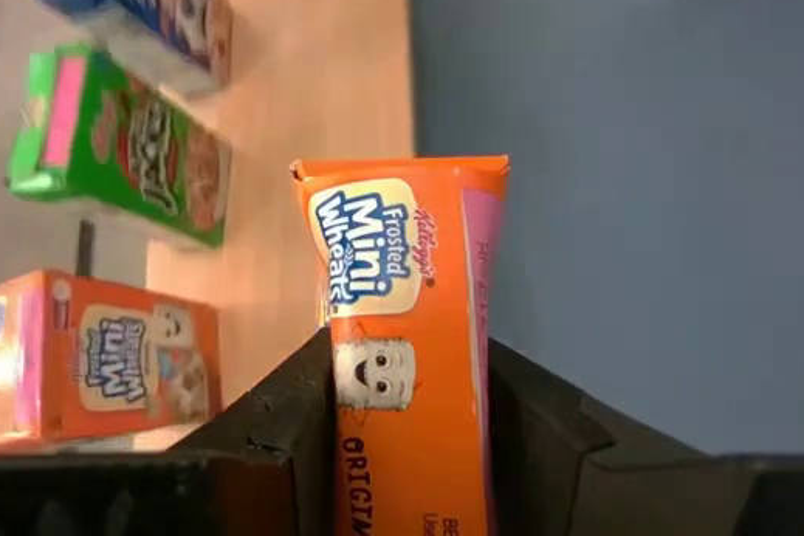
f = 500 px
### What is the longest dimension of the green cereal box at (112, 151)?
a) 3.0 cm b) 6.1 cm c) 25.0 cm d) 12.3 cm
d)

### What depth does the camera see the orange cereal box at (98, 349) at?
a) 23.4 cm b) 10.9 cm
a)

